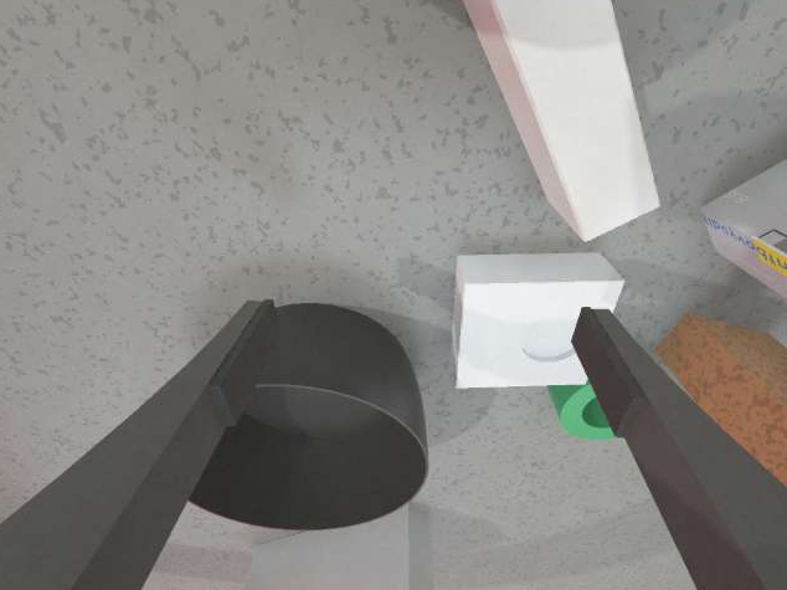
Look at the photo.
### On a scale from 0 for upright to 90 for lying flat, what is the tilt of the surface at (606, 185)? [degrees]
90

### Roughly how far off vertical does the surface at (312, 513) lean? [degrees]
1

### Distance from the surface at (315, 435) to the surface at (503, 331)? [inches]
5

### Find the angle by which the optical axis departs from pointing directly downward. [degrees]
38

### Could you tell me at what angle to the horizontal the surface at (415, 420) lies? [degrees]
89

